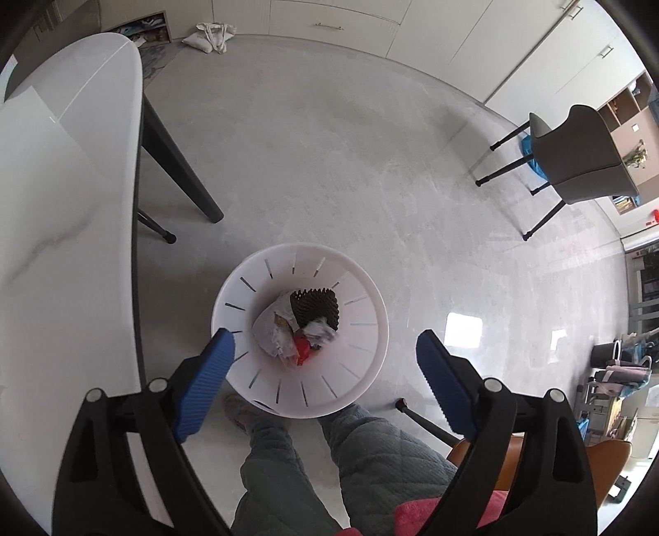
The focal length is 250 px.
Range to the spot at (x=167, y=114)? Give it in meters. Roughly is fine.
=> The spot at (x=167, y=114) sits about 0.93 meters away.
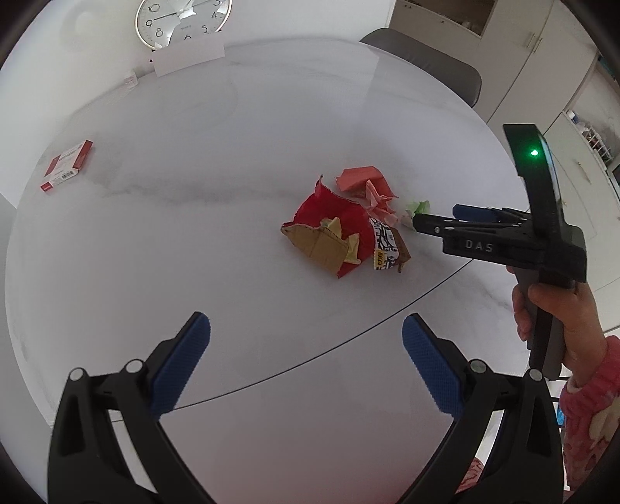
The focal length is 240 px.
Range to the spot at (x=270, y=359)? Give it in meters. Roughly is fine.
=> The spot at (x=270, y=359) sits about 0.21 meters away.
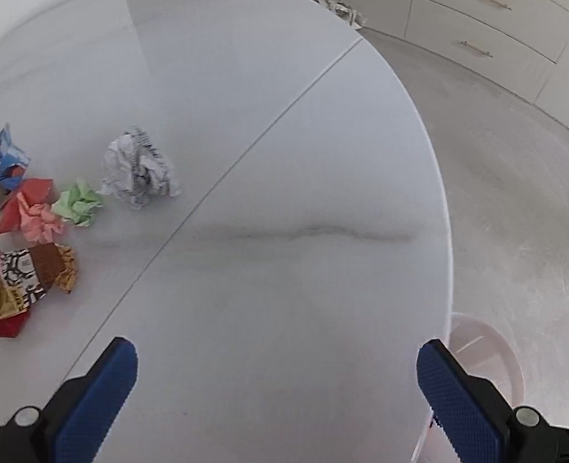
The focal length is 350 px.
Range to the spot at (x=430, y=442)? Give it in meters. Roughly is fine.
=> The spot at (x=430, y=442) sits about 0.50 meters away.
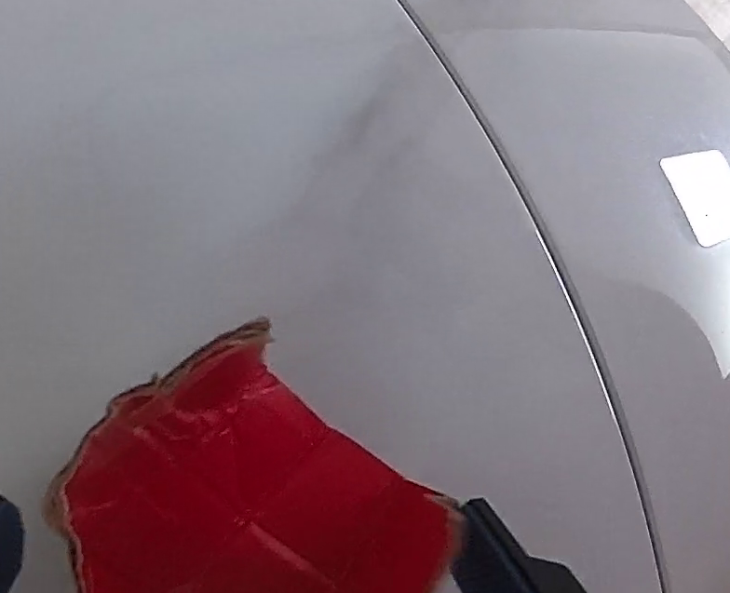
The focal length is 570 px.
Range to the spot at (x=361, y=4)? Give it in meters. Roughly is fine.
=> The spot at (x=361, y=4) sits about 0.20 meters away.
